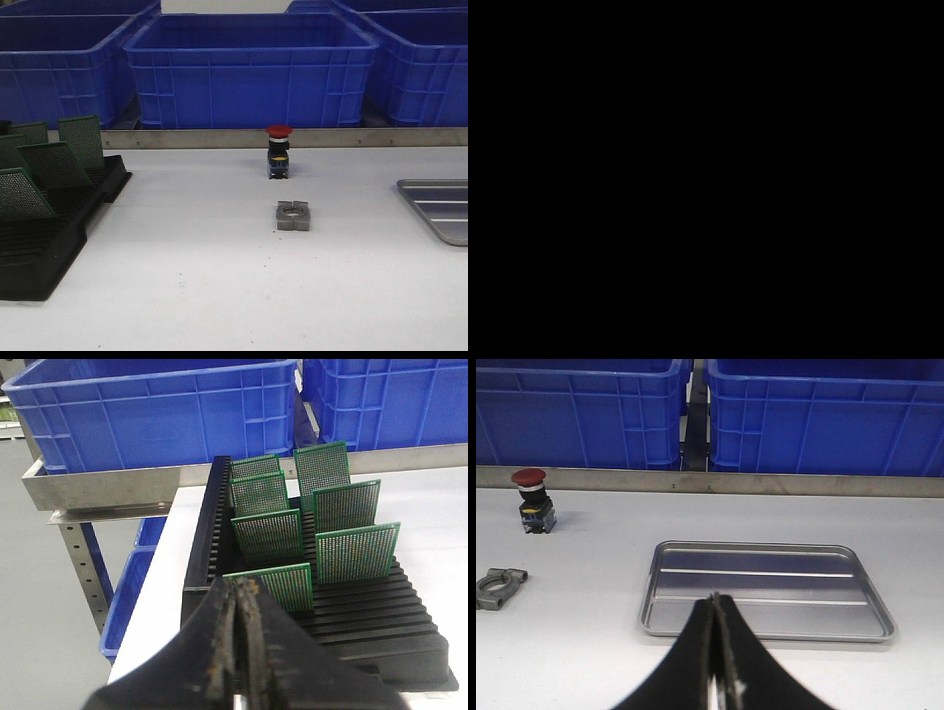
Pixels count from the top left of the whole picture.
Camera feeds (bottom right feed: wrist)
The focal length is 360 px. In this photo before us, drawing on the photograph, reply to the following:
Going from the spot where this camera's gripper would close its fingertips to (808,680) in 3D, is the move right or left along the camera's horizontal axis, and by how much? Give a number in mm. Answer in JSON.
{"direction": "right", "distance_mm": 77}

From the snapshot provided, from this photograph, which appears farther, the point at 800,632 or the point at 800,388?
the point at 800,388

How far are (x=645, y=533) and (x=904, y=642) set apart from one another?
31.1 cm

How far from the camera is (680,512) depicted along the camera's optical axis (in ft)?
1.716

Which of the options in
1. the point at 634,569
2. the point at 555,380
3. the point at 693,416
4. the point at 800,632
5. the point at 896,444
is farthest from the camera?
the point at 693,416

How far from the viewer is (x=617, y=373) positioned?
0.477 metres

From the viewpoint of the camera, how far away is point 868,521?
51.6 cm

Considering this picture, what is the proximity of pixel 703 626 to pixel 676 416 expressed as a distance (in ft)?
1.611

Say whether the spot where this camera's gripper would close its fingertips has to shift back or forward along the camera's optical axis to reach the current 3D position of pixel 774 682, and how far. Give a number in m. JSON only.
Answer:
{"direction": "back", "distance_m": 0.047}

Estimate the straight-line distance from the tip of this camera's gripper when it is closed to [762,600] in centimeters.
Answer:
25.8

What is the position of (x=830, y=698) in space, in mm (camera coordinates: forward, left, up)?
(278, -94, -131)

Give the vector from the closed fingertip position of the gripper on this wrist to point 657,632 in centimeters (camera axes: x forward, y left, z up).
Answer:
(20.6, 4.8, -6.3)

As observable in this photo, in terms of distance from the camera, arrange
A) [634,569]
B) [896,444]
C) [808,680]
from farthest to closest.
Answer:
[896,444]
[634,569]
[808,680]

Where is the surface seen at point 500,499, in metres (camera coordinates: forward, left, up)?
(0.548, 0.312, 0.041)

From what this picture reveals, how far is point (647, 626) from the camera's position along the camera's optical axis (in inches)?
13.04

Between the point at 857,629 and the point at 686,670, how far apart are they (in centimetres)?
30.6

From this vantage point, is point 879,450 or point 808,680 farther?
point 879,450

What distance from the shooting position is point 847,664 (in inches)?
12.00

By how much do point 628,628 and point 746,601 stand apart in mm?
118

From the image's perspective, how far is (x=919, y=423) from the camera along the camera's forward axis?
0.517 m

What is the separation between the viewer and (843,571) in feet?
1.341

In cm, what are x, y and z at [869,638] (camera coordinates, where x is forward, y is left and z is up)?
(32.2, -14.4, -10.0)

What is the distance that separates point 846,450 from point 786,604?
29.9 centimetres

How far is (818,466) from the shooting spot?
0.567 meters

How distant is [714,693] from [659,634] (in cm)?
23.8

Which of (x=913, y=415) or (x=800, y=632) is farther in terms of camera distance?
(x=913, y=415)

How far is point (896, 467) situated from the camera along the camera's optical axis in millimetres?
563
